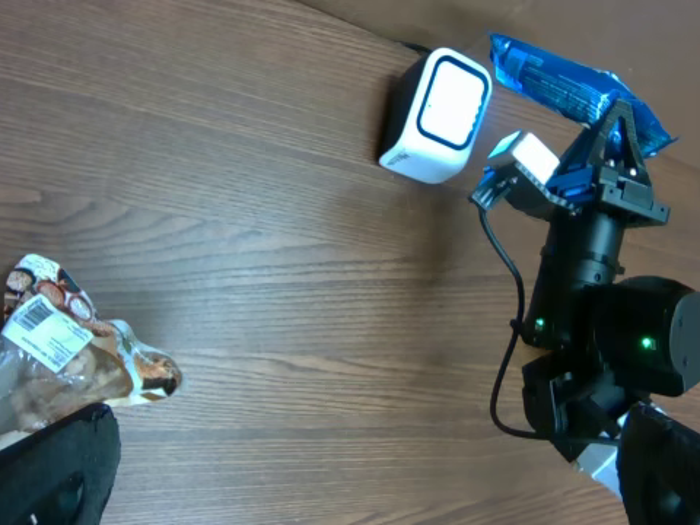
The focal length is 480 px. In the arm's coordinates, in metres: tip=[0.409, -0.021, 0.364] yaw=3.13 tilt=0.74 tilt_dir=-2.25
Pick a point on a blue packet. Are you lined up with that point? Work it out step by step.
Blue packet: at (578, 89)
Spot straight below the gripper: (151, 336)
Error right in the image ≈ 0.302 m
Error up in the image ≈ 0.214 m
Image right, in the arm's axes = (cos(yaw), sin(yaw)) = (cos(3.13), sin(3.13)) = (-1.000, 0.012)
Image up, in the arm's axes = (-sin(yaw), cos(yaw)) = (-0.012, -1.000)
Move = error right * image right + error up * image up = 0.302 * (-1.000, 0.012) + 0.214 * (-0.012, -1.000) = (-0.305, -0.210) m
Goal = tip + move = (0.409, -0.021) + (-0.305, -0.210) = (0.104, -0.231) m
Distance to move = sqrt((-0.305)^2 + (-0.210)^2) = 0.370 m
Lined up (within 0.02 m)? 0.370 >= 0.02, so no
